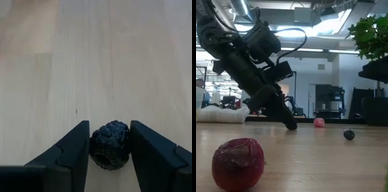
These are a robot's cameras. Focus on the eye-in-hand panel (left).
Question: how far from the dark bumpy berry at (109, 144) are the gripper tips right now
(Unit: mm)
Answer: 13 millimetres

